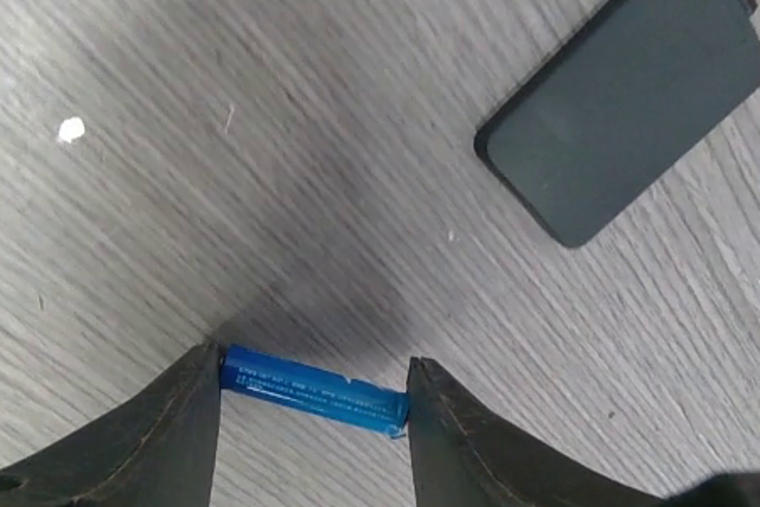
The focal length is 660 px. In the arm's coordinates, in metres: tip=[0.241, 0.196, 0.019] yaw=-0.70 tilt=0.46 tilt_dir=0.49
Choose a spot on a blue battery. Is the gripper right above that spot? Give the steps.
Blue battery: at (312, 394)
Where the gripper would land: (313, 363)
Error right in the image ≈ -0.002 m
Error up in the image ≈ -0.001 m
Image right, in the arm's axes = (cos(yaw), sin(yaw)) = (cos(-0.70), sin(-0.70)) = (0.765, -0.644)
Image up, in the arm's axes = (-sin(yaw), cos(yaw)) = (0.644, 0.765)
Move = error right · image right + error up · image up = -0.002 · (0.765, -0.644) + (-0.001) · (0.644, 0.765) = (-0.002, 0.001) m
New position = tip + move = (0.241, 0.196) + (-0.002, 0.001) = (0.239, 0.197) m
Distance to move = √((-0.002)² + 0.001²) = 0.002 m
Lined up (within 0.02 m)? 0.002 < 0.02, so yes
